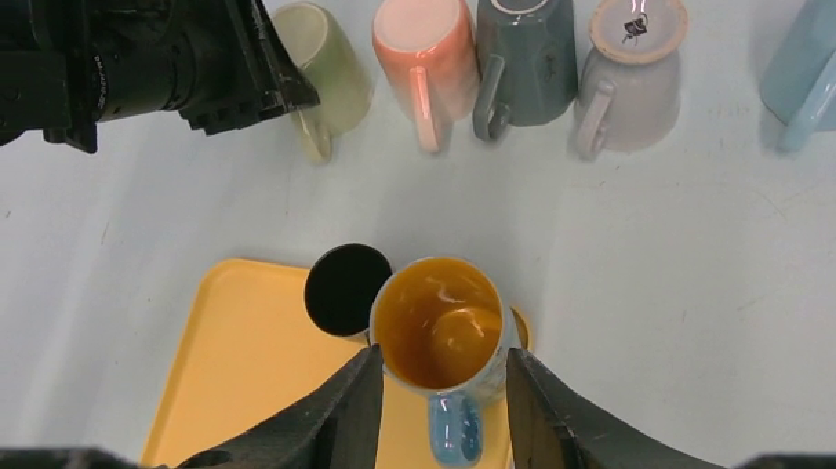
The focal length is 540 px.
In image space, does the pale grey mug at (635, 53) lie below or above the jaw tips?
The pale grey mug at (635, 53) appears above the jaw tips in the shot.
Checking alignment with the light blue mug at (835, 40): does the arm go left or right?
Confirmed: right.
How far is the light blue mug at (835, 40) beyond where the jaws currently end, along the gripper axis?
Estimated 27.1 centimeters.
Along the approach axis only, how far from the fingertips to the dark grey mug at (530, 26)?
31.0 centimeters from the fingertips.
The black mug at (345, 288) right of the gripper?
Nope
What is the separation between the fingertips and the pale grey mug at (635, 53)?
Close to 32.2 centimeters.
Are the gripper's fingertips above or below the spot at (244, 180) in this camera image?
The gripper's fingertips appear below the spot at (244, 180) in the camera image.
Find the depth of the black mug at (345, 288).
Looks like 40.2 centimeters.
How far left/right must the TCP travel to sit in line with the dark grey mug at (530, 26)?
Should be 6.0 centimeters right.
